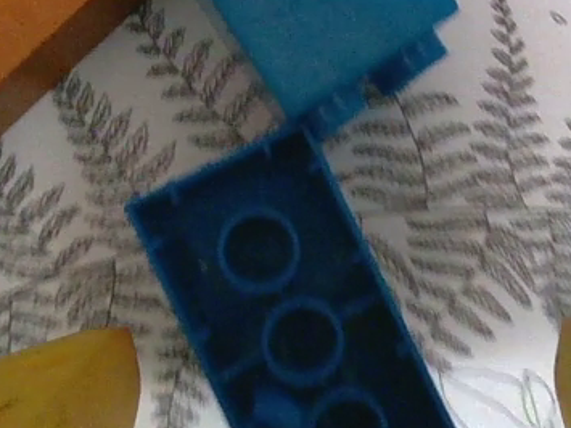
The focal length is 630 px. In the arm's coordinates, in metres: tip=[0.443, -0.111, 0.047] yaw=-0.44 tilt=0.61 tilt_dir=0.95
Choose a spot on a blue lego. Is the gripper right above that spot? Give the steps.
Blue lego: at (256, 248)
Spot straight below the gripper: (342, 345)
Error right in the image: about -0.013 m
Error up in the image: about 0.016 m
Image right, in the arm's axes = (cos(yaw), sin(yaw)) = (cos(-0.44), sin(-0.44)) = (0.905, -0.426)
Image up, in the arm's axes = (-sin(yaw), cos(yaw)) = (0.426, 0.905)
Move = error right * image right + error up * image up = -0.013 * (0.905, -0.426) + 0.016 * (0.426, 0.905) = (-0.005, 0.020) m
New position = tip + move = (0.443, -0.111) + (-0.005, 0.020) = (0.438, -0.091) m
Length of the move = sqrt((-0.005)^2 + 0.020^2) = 0.021 m
Lined up (within 0.02 m)? 0.021 >= 0.02, so no
